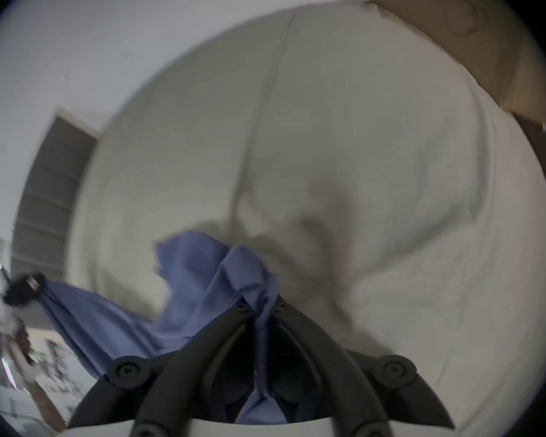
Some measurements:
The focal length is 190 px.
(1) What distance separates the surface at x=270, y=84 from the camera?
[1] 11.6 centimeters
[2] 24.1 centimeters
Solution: [2]
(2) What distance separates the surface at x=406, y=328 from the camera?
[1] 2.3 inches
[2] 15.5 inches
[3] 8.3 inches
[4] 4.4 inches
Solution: [4]
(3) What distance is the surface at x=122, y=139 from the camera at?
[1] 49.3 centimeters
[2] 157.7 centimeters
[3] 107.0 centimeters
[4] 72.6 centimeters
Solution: [1]
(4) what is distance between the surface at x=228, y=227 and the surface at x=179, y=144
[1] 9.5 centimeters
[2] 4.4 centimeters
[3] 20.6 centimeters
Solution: [3]
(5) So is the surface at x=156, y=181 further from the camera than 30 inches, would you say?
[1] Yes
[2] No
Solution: [2]
